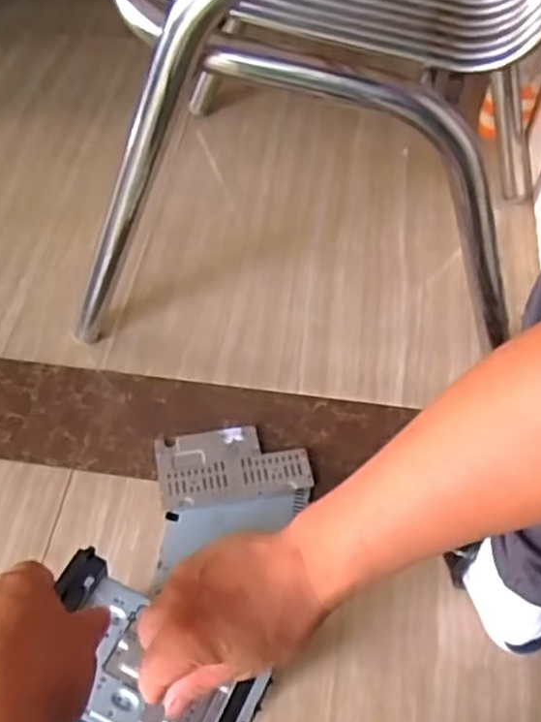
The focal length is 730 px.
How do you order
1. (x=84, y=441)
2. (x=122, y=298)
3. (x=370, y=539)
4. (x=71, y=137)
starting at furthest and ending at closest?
(x=71, y=137) > (x=122, y=298) > (x=84, y=441) > (x=370, y=539)

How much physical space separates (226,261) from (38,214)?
11.77 inches

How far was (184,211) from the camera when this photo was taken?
3.832 ft

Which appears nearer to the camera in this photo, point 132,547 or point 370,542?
point 370,542

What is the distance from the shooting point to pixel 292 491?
2.756 ft

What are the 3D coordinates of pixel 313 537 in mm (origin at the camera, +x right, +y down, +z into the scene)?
(22, 96, 387)

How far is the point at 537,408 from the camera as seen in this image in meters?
0.332

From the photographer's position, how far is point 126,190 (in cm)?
74.9

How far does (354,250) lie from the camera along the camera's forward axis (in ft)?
3.675

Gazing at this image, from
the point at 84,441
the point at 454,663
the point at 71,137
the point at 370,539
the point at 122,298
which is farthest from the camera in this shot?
the point at 71,137

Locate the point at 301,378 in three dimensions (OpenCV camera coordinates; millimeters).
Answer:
(38, 26, 959)

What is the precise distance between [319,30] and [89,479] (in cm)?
53.6

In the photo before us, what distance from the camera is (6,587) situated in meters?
0.311

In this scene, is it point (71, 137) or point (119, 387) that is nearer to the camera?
point (119, 387)

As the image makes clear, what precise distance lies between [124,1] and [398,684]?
2.365ft

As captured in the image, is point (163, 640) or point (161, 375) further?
point (161, 375)

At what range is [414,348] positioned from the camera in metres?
0.995

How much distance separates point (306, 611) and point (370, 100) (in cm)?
48.7

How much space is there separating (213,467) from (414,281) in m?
0.458

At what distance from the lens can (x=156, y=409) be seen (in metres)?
0.910

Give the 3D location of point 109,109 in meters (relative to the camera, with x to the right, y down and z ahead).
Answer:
(-0.305, -0.465, 1.387)

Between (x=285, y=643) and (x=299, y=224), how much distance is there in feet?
2.730

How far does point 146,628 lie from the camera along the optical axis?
40.7 cm
